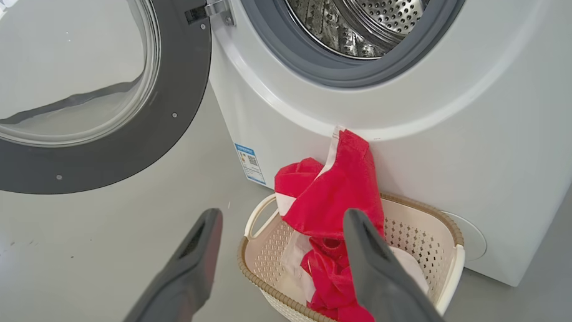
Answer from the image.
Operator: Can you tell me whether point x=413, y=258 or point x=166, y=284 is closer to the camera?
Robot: Point x=166, y=284
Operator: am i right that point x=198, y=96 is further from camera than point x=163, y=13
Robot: Yes
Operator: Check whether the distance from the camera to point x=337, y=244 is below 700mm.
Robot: Yes
